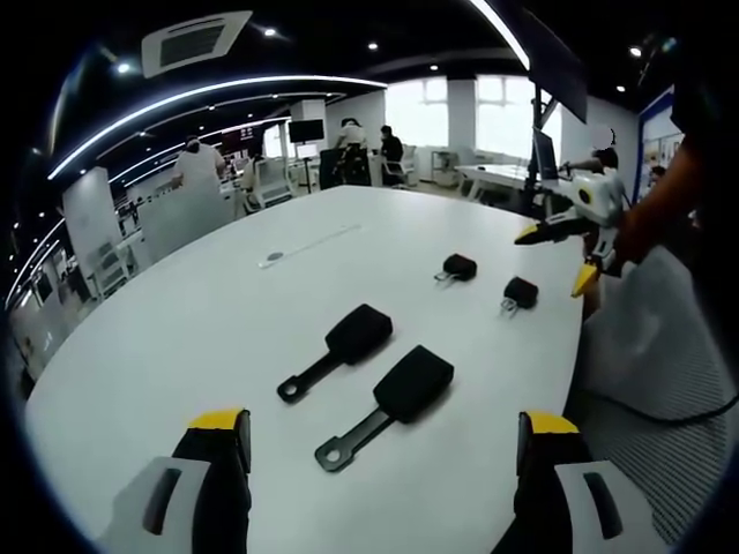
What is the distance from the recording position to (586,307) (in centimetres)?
32.6

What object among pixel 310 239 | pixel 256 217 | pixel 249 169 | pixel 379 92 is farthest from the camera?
pixel 379 92

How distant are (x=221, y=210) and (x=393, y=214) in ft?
3.082

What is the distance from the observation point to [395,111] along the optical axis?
4271 millimetres

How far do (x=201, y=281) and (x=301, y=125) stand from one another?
390.1cm

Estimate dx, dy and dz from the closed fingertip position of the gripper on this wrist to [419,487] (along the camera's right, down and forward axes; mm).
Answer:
(28, 103, 43)

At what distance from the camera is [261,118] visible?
4901mm

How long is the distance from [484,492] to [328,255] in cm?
49.3

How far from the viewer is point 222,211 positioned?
3.363ft

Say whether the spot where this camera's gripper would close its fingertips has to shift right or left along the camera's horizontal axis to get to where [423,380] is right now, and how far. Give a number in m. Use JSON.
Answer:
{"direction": "right", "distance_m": 0.035}

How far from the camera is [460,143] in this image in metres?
3.829

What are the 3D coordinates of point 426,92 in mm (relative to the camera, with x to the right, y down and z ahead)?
(915, -4176, 3675)

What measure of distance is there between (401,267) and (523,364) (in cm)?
27.7

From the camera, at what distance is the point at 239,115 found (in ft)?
14.393

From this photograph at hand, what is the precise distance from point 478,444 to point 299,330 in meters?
0.267

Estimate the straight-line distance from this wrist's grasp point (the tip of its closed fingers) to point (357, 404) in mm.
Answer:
132

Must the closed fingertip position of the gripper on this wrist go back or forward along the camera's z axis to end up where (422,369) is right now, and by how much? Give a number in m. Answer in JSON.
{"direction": "forward", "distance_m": 0.113}

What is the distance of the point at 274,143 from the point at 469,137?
15.759 ft

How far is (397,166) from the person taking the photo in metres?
3.886

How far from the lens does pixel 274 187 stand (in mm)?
2650

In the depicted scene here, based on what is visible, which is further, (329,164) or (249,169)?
(329,164)

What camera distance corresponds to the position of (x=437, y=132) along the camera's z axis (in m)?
3.984

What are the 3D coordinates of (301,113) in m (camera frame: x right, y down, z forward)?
(-2.043, -4.656, 4.711)

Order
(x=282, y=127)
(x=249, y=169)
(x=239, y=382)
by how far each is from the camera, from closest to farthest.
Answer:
(x=239, y=382)
(x=249, y=169)
(x=282, y=127)

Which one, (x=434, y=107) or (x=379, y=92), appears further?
(x=379, y=92)

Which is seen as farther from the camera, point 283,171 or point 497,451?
point 283,171

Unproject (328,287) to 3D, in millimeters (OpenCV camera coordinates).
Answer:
(-91, -14, 411)
